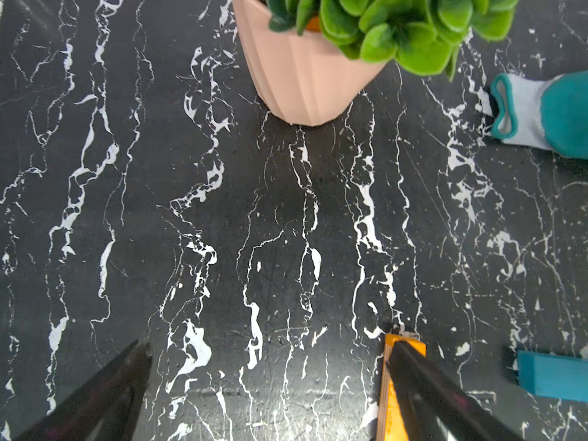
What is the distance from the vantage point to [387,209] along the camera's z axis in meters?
0.248

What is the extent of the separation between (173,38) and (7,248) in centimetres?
25.2

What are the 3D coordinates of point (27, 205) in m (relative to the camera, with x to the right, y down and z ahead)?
(-0.254, -0.013, 0.212)

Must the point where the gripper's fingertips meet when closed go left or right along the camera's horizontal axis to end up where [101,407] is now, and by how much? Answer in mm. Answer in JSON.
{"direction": "left", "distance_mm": 41}

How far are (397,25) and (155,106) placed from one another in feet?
0.744

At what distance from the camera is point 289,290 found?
0.747 feet

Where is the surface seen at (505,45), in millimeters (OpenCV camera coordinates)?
(228, -179, 286)

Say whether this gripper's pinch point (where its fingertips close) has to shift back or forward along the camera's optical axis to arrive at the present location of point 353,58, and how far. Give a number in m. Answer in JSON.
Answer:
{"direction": "forward", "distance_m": 0.026}

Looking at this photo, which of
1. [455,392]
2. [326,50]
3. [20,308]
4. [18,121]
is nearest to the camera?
[455,392]

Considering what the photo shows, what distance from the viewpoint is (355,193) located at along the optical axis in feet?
0.810

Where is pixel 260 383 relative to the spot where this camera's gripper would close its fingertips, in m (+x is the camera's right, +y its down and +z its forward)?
(-0.022, 0.083, 0.118)

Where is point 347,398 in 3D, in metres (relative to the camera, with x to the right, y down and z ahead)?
(0.045, 0.143, 0.221)

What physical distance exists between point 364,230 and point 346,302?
0.065 meters

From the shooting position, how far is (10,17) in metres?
0.236

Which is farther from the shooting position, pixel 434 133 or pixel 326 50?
pixel 434 133

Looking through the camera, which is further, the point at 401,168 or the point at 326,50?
the point at 401,168

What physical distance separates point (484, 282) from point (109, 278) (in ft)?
1.136

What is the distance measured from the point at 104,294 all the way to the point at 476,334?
33.8cm

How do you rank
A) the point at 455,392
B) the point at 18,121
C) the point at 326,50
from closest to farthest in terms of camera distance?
the point at 455,392
the point at 326,50
the point at 18,121

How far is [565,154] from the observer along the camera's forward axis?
263 millimetres

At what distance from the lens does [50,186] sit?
0.711ft

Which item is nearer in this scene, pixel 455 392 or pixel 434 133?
pixel 455 392

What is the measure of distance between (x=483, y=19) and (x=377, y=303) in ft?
0.639

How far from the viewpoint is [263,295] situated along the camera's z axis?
0.224m

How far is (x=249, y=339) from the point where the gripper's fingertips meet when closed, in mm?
136

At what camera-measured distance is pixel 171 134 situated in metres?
0.236

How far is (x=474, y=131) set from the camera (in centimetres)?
26.9
